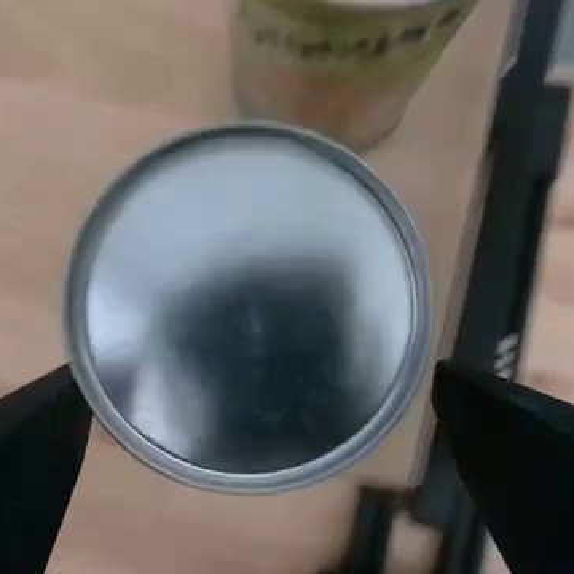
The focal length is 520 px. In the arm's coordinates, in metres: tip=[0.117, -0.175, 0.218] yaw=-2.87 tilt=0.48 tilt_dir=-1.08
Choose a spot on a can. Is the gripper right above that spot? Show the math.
Can: at (249, 295)
Going straight down, the gripper lands at: (273, 377)
Error right in the picture ≈ -0.004 m
Error up in the picture ≈ 0.016 m
Picture right, in the arm's axes = (cos(yaw), sin(yaw)) = (cos(-2.87), sin(-2.87)) = (-0.963, -0.268)
Picture up, in the arm's axes = (-sin(yaw), cos(yaw)) = (0.268, -0.963)
Move = error right × picture right + error up × picture up = -0.004 × (-0.963, -0.268) + 0.016 × (0.268, -0.963) = (0.008, -0.014) m
Goal = tip + move = (0.117, -0.175) + (0.008, -0.014) = (0.125, -0.189) m
Distance to move = √(0.008² + (-0.014)²) = 0.016 m
Lined up (within 0.02 m)? 0.016 < 0.02, so yes
